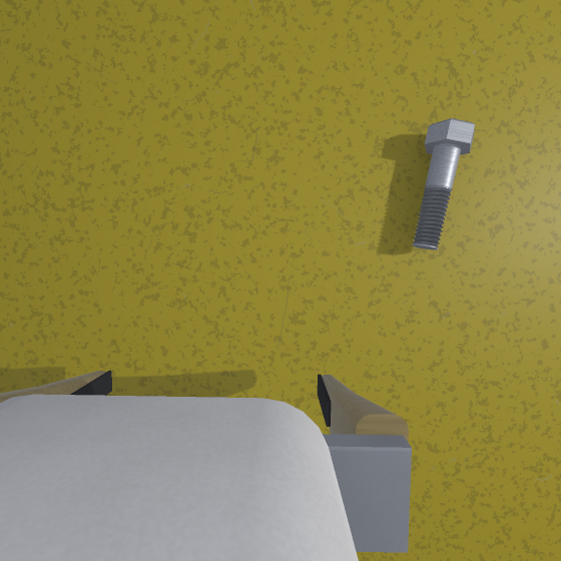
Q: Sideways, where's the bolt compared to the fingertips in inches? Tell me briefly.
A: Maybe 4.0 in to the right.
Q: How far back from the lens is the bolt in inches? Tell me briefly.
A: Estimated at 5.6 in.
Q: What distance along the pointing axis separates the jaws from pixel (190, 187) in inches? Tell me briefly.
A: Pixel (190, 187): 1.0 in.
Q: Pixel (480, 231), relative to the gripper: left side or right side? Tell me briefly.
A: Should be right.
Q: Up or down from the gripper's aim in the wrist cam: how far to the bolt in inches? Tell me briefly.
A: About 3.6 in up.
